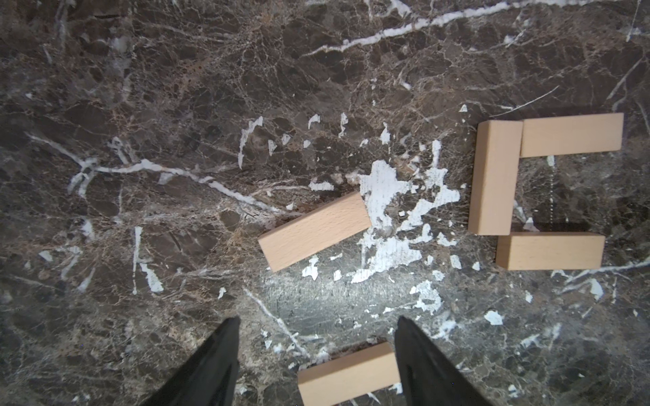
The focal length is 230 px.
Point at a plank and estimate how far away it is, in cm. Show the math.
Pixel: (526, 251)
Endpoints: (550, 232), (550, 269)
Size in pixels = 269 - 232 = 37 px
Real size: about 3.1 cm
Depth = focal length * real size / size in pixels = 230 * 3.1 / 37 = 19.3 cm
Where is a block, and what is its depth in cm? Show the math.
Pixel: (337, 220)
Endpoints: (265, 255), (365, 207)
Size in pixels = sqrt((365 - 265)^2 + (255 - 207)^2) = 111 px
Real size: about 8.9 cm
Depth = focal length * real size / size in pixels = 230 * 8.9 / 111 = 18.4 cm
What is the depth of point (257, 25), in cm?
17.6
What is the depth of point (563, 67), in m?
0.20
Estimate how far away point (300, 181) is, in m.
0.19
